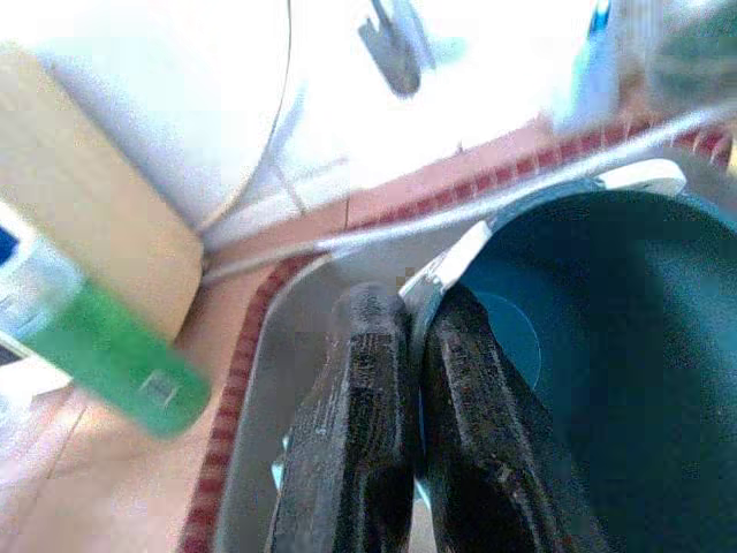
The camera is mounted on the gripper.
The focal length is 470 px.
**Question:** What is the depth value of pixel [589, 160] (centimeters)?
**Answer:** 37.0 cm

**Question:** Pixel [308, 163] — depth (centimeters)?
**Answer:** 47.7 cm

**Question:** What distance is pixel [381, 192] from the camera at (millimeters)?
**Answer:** 471 mm

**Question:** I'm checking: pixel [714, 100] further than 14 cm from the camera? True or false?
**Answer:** True

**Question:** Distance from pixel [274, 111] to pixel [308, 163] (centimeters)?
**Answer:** 6.1 cm

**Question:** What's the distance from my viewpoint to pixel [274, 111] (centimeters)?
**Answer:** 44.1 cm

